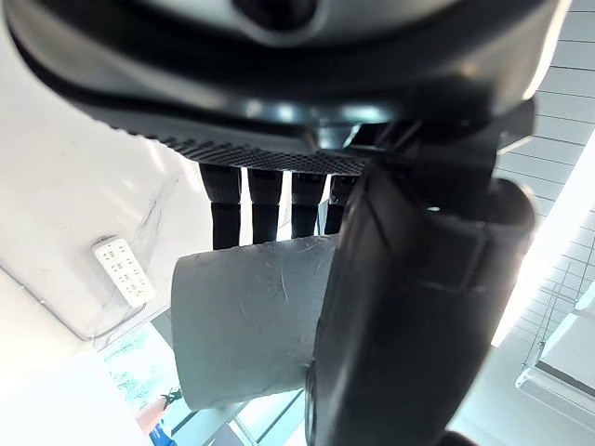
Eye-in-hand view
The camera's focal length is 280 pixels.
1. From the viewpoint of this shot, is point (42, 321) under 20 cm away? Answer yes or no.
no
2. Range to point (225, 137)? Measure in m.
0.064 m
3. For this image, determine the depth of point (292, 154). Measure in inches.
3.0 in
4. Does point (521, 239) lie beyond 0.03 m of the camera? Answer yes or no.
yes
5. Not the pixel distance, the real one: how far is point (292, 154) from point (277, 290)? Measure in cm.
6.1 cm
